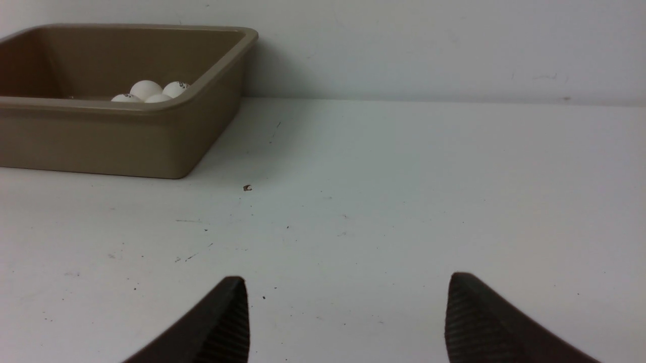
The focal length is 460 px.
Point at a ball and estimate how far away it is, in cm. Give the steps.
Pixel: (144, 88)
Edges: (133, 94), (157, 84)
Apparent size = √((157 − 133)² + (94 − 84)²) = 26 px
True size ≈ 3.1 cm
Depth = focal length × true size / apparent size = 460 × 3.1 / 26 = 54.8 cm
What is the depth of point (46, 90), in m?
0.575
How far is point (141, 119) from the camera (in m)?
0.383
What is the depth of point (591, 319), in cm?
29.4
